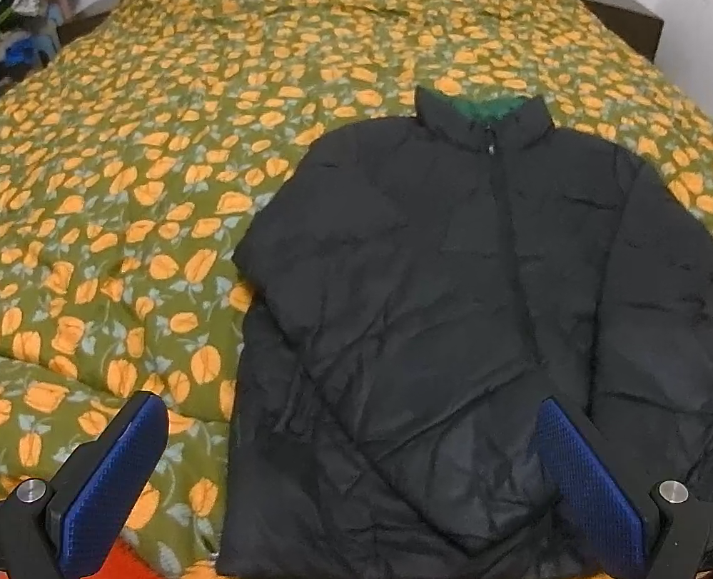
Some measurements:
<question>How distant is point (332, 403) from point (666, 174) (cm)? Return JSON.</question>
<answer>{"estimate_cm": 61.4}</answer>
<question>Am I right that point (519, 554) is closer to the camera than point (332, 403), or not? Return JSON.</question>
<answer>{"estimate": true}</answer>
<question>What distance is point (171, 310) from the camera at (cm)? Return JSON.</question>
<answer>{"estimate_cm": 43.3}</answer>
<question>Who's closer to the camera, point (666, 174) or point (375, 510)? Return JSON.</question>
<answer>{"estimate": "point (375, 510)"}</answer>
